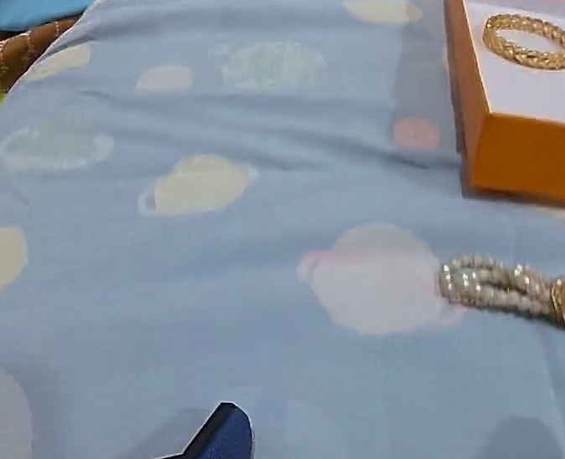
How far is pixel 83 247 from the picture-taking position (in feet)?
0.582

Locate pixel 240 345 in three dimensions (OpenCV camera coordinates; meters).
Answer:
(-0.013, 0.032, 0.145)

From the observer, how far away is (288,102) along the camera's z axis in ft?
0.742

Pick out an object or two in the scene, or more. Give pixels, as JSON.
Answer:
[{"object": "gold chain bracelet", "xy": [530, 44]}, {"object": "pearl bracelet", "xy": [547, 303]}]

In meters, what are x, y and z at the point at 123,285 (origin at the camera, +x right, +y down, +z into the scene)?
(-0.053, 0.017, 0.164)

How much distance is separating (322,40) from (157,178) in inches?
5.01

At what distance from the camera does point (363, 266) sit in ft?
0.524

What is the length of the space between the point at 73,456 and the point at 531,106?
229 mm

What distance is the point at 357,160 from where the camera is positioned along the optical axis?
19.5 cm

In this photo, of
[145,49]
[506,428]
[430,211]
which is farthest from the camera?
[145,49]

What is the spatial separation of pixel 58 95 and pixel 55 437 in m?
0.186

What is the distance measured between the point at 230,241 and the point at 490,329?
88mm

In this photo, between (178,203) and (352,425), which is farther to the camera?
(178,203)

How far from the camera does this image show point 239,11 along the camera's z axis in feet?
0.988

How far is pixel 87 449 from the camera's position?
126 mm

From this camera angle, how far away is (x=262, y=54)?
0.260 meters

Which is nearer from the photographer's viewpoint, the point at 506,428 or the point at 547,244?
the point at 506,428

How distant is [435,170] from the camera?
18.8 centimetres
